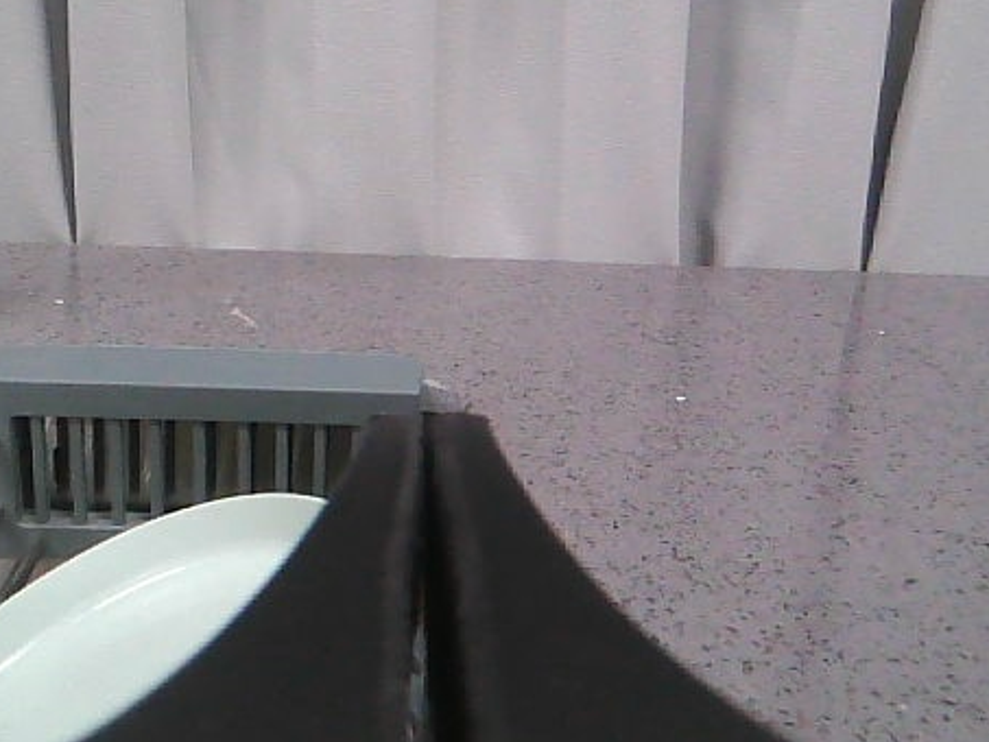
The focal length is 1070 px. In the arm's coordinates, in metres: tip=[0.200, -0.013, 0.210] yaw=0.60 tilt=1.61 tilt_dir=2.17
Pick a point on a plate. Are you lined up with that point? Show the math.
Plate: pixel (105, 653)
Going straight down, the gripper lands: below the picture
Gap right in the picture ≈ -0.102 m
Gap up in the picture ≈ 0.202 m
Picture right, in the arm's axes = (cos(yaw), sin(yaw)) = (cos(0.60), sin(0.60)) = (0.825, 0.565)
Picture up, in the arm's axes = (-sin(yaw), cos(yaw)) = (-0.565, 0.825)
Move = gap right × picture right + gap up × picture up = -0.102 × (0.825, 0.565) + 0.202 × (-0.565, 0.825) = (-0.198, 0.109) m
New position = tip + move = (0.200, -0.013) + (-0.198, 0.109) = (0.002, 0.096) m
Distance to move = √((-0.198)² + 0.109²) = 0.226 m
Lined up (within 0.02 m)? 0.226 ≥ 0.02, so no
